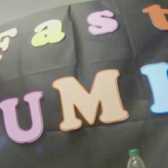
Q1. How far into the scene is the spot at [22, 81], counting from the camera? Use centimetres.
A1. 114 cm

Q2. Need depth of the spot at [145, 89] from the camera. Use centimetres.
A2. 95 cm

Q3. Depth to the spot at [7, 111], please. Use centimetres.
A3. 109 cm

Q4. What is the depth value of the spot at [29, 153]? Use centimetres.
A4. 95 cm

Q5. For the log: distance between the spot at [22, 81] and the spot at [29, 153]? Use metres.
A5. 0.53 m

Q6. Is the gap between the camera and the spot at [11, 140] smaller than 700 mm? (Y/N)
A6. N

